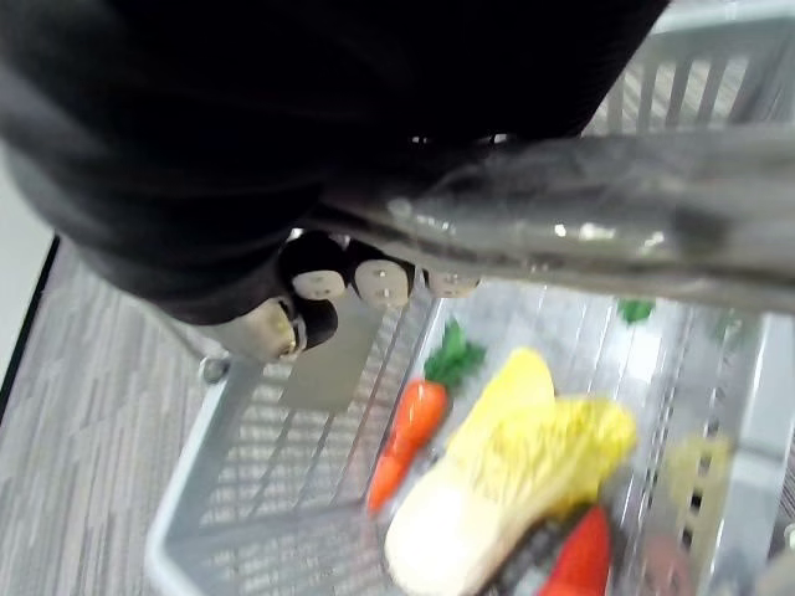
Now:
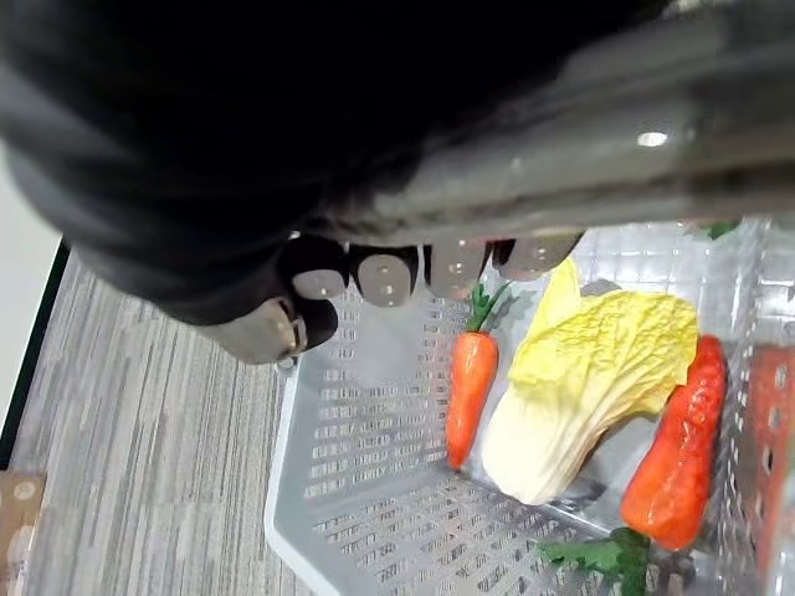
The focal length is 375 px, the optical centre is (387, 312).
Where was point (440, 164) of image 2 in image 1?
moved
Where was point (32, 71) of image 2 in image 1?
on the gripper
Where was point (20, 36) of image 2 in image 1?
on the gripper
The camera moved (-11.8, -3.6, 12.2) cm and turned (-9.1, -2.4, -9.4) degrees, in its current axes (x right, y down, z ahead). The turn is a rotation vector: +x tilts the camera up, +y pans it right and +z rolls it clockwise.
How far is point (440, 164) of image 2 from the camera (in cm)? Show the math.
Match in image 1: it moved, so can't triangulate
Depth by eye ≈ 6.0 cm
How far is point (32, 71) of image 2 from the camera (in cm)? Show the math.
Match in image 1: it moves with the camera, so can't triangulate
Depth by eye ≈ 4.1 cm
